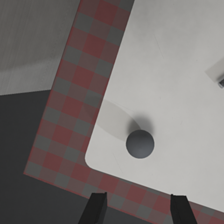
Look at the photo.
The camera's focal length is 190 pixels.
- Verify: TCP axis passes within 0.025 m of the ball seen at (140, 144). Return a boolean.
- true
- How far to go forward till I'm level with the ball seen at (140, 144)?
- About 0.10 m.
